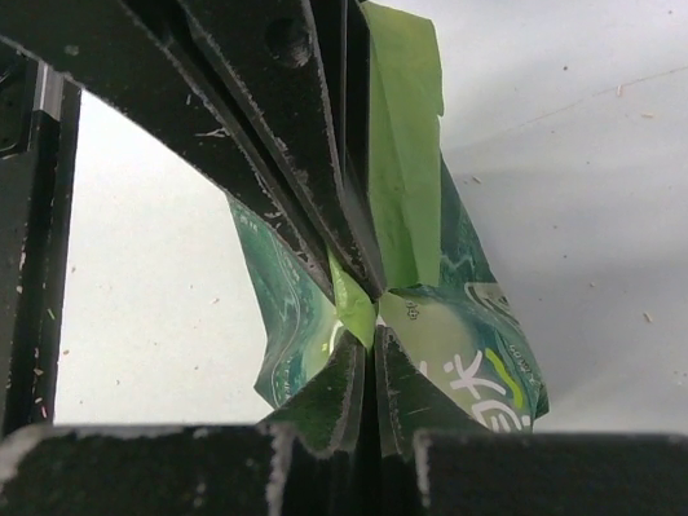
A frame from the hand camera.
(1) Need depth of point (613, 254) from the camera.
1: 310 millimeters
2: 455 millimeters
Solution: 1
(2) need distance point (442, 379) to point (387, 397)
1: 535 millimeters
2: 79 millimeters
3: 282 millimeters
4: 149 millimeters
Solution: 2
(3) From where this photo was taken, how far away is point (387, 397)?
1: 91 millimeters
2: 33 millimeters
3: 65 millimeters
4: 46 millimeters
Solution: 1
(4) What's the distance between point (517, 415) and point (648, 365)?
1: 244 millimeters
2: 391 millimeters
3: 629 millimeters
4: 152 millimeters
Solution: 4
